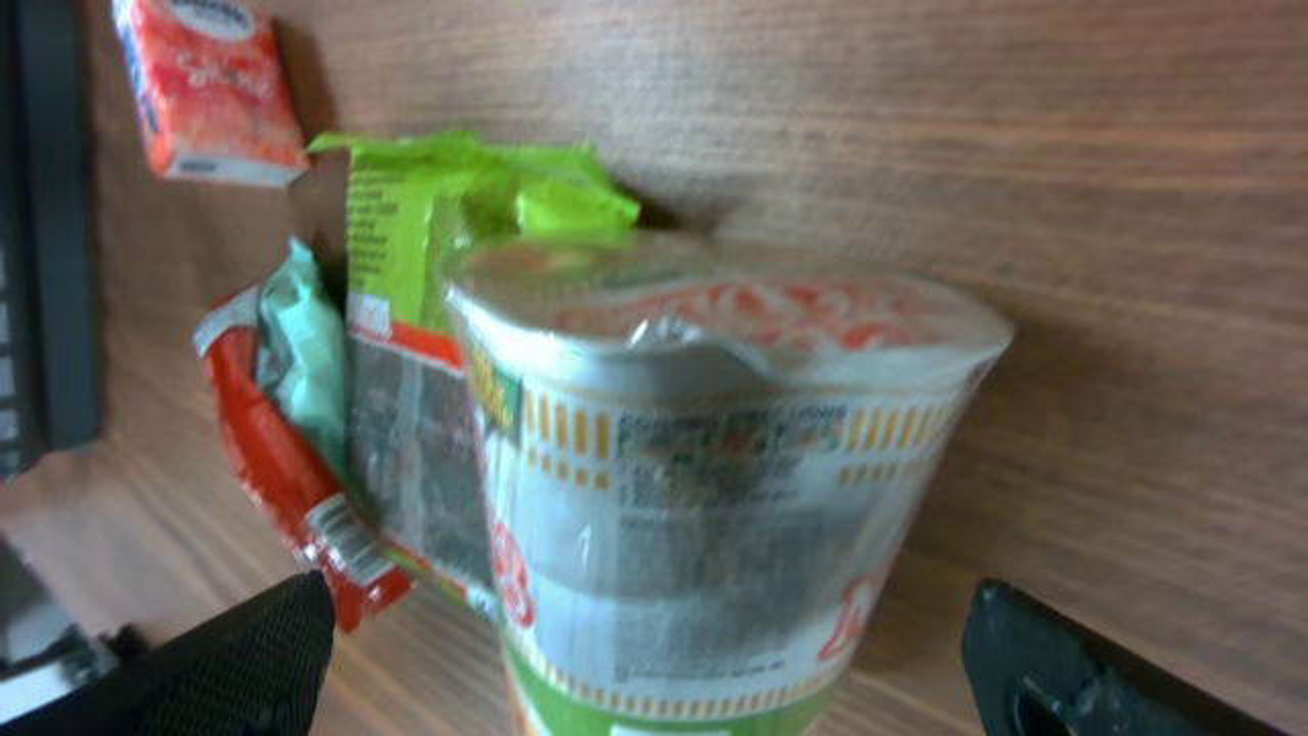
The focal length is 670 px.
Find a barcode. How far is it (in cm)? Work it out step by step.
Position in the image: (352, 548)
Edges: (319, 503), (374, 580)
Span in the image = √((374 - 319)² + (580 - 503)²) = 95 px
Real span ≈ 3.2 cm
Depth = focal length × real span / span in the image = 670 × 3.2 / 95 = 22.6 cm
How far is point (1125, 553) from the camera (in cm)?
12.7
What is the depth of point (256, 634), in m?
0.077
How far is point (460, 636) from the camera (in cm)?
25.5
